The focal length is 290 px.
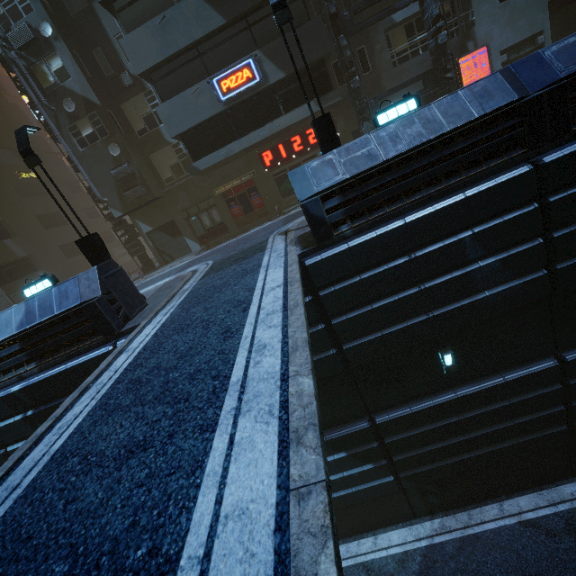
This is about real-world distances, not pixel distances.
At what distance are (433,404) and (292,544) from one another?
9.09 m

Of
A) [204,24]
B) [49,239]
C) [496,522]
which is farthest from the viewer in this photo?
[49,239]

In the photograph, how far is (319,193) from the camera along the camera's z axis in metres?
7.41

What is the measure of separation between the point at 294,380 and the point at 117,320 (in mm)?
7823

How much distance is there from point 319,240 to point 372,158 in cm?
239

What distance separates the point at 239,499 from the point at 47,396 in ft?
33.2

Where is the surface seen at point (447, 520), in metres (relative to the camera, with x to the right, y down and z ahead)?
(6.26, 9.11, 11.28)

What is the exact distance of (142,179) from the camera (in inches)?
675

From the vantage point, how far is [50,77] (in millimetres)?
15352

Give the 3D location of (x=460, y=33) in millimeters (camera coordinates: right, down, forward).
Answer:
(9496, -14008, 15867)

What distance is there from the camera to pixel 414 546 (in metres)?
11.0

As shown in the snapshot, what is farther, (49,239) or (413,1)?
(49,239)

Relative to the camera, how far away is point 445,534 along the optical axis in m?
11.0

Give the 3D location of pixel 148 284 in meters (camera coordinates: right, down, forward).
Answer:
(-7.55, -0.17, 15.55)

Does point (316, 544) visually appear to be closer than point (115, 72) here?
Yes

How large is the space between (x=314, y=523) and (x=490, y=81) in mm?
9414

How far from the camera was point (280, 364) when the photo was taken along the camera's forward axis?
3637 millimetres

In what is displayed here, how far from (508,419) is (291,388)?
10449 mm

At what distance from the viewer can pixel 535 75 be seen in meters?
6.79

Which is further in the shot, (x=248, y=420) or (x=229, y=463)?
(x=248, y=420)

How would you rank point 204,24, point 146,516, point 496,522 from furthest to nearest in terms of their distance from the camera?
point 204,24 > point 496,522 > point 146,516

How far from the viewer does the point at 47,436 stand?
4637 mm

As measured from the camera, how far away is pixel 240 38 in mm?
13781
